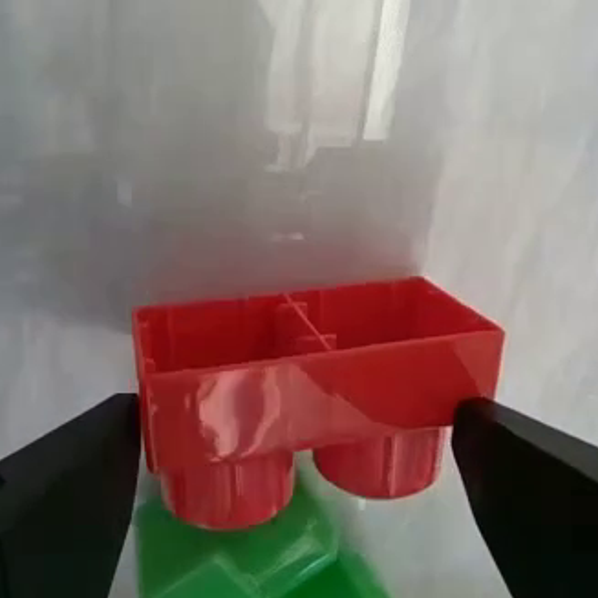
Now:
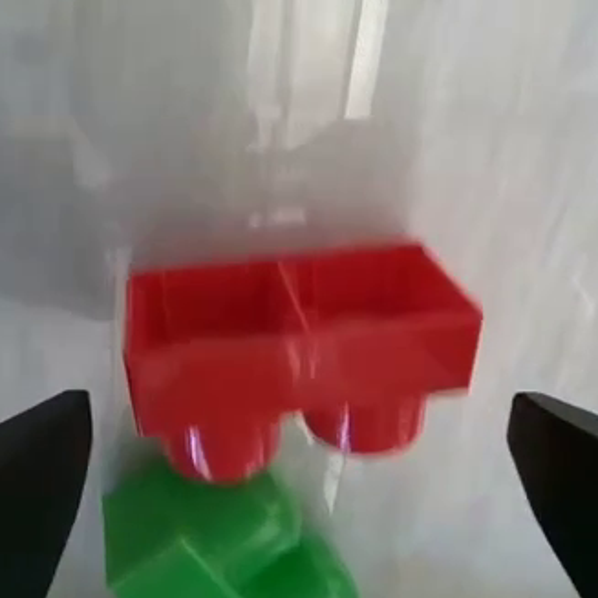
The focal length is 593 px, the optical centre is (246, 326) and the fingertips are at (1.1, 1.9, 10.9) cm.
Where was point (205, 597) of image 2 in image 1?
out of view
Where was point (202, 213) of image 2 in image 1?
[223, 235]
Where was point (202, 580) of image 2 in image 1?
[236, 597]
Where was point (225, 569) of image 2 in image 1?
[260, 586]
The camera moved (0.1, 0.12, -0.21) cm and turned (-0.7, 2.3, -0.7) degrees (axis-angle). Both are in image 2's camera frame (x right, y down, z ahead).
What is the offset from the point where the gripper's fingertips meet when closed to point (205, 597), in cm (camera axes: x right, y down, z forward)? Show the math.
Match in image 1: out of view, so can't triangulate
Depth ≈ 13.8 cm
Right of the camera = (x - centre x) * depth / focal length = (205 - 246) * 13.8 / 593 = -1.0 cm
Down from the camera = (y - centre y) * depth / focal length = (597 - 326) * 13.8 / 593 = 6.3 cm
From the fingertips = (right, down, depth) - fingertips = (-1.0, 6.3, 13.8) - (1.1, 1.9, 10.9) = (-2.1, 4.4, 2.9) cm
Would closing now pinch that exact spot? no
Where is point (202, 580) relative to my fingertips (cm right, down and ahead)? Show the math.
Match in image 1: (236, 597)
Lens distortion: small
With the camera's turn undone = (236, 597) rotated by (0.7, -2.3, 0.7) degrees = (209, 588)
Shift in y = 588 - 580 = 8 px, too small to triangulate
Depth ≈ 13.5 cm
Right of the camera = (x - centre x) * depth / focal length = (202 - 246) * 13.5 / 593 = -1.0 cm
Down from the camera = (y - centre y) * depth / focal length = (580 - 326) * 13.5 / 593 = 5.8 cm
From the fingertips = (right, down, depth) - fingertips = (-1.0, 5.8, 13.5) - (1.1, 1.9, 10.9) = (-2.1, 3.9, 2.6) cm
Would closing now pinch that exact spot? no
